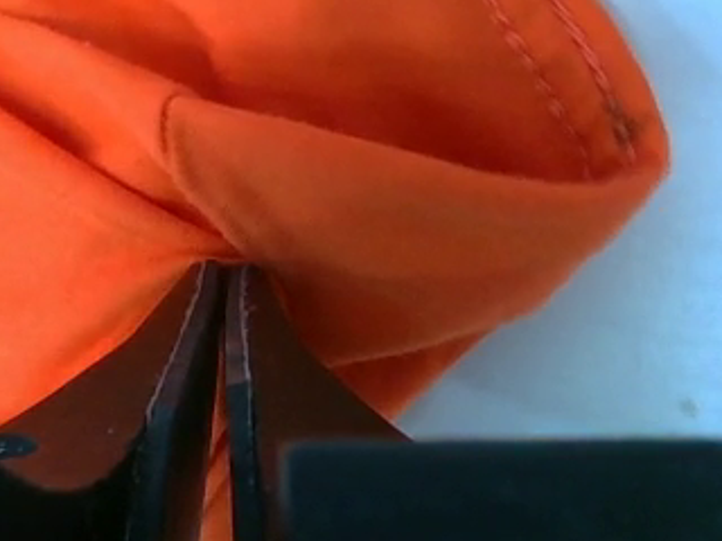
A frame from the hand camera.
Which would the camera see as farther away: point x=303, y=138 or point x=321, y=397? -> point x=303, y=138
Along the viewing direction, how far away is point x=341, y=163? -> approximately 12.7 cm
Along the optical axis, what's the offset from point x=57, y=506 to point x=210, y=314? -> approximately 8.0 cm
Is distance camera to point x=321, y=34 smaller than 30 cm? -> yes
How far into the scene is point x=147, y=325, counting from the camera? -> approximately 11.0 cm
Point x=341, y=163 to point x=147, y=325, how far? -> approximately 3.7 cm
